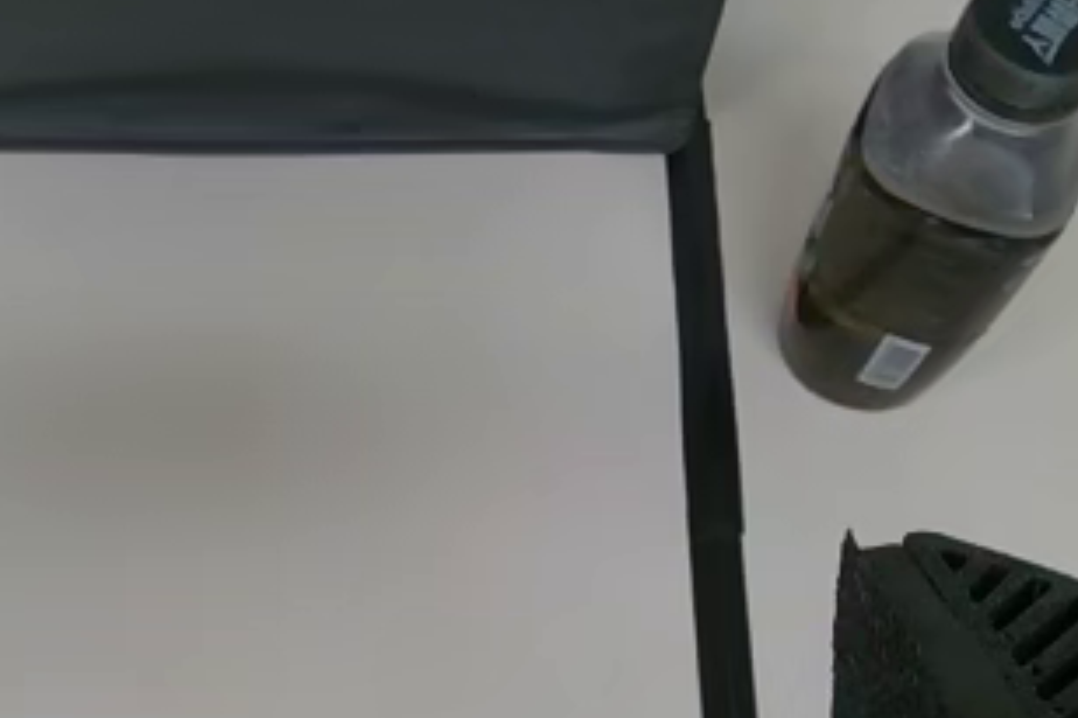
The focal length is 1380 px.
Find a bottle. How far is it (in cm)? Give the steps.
Location: (957, 183)
Opposite edges: (850, 146), (1059, 235)
Apparent size = √((1059 − 850)² + (235 − 146)²) = 227 px
Physical size ≈ 6.4 cm
Depth = focal length × physical size / apparent size = 1380 × 6.4 / 227 = 38.9 cm
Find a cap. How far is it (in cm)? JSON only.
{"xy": [1037, 36], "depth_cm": 35.5}
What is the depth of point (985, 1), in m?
0.361
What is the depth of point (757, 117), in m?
0.547
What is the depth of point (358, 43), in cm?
47.9
